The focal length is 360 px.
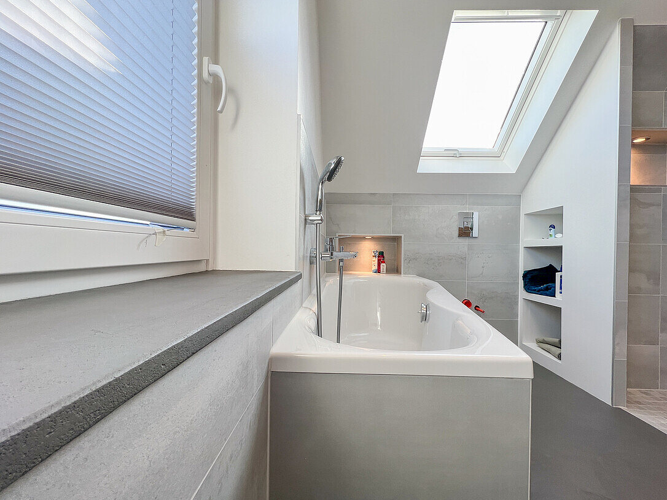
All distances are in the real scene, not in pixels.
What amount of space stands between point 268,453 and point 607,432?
5.38 ft

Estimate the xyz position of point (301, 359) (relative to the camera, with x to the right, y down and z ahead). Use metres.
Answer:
(-0.07, 0.25, 0.81)

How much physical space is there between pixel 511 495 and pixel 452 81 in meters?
2.47

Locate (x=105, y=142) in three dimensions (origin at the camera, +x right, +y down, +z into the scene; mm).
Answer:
(-437, -206, 679)

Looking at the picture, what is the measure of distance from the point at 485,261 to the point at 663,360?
1193mm

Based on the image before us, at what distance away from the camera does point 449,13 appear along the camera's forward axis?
1848 millimetres

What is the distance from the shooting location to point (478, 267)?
2875 millimetres

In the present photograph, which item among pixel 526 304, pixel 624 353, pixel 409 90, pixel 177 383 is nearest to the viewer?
pixel 177 383

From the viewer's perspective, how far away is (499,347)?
2.82 ft

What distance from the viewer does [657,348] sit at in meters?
2.03

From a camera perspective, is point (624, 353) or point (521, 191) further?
point (521, 191)

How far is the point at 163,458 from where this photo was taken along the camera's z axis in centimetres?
35

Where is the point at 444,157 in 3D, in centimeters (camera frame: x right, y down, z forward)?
(87, -73, 280)

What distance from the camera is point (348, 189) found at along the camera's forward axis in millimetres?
2883

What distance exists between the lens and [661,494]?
1.23 meters

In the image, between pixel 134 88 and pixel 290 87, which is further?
pixel 290 87

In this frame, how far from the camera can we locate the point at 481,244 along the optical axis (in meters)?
2.87

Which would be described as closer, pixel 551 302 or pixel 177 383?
pixel 177 383

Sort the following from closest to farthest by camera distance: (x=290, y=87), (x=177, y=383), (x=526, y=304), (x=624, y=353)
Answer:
(x=177, y=383) → (x=290, y=87) → (x=624, y=353) → (x=526, y=304)

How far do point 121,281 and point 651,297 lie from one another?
258 centimetres

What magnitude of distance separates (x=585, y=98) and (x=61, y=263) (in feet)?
8.57

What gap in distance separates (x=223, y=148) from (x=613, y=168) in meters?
1.92

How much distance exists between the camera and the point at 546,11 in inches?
79.7
